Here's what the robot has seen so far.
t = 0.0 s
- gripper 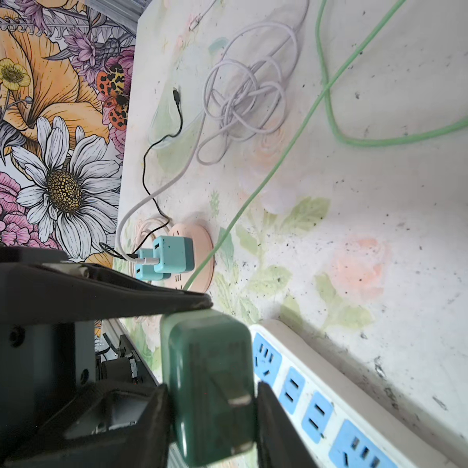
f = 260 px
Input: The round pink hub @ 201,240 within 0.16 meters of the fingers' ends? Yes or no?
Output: No.
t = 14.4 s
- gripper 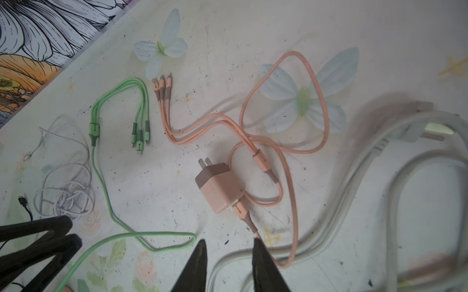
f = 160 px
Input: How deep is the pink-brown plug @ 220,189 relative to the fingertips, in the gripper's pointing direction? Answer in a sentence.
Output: Counting only the direction the gripper points, the pink-brown plug @ 220,189 is ahead of the jaw tips by 0.077 meters.
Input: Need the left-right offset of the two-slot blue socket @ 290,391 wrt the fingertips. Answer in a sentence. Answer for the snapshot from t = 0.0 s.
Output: The side offset from the fingertips to the two-slot blue socket @ 290,391 works out to 0.062 meters to the right.
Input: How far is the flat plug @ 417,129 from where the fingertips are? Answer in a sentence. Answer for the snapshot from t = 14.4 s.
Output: The flat plug @ 417,129 lies roughly 0.169 meters from the fingertips.
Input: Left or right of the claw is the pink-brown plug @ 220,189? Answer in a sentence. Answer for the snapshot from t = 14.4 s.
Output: Measured against the claw, the pink-brown plug @ 220,189 lies left.
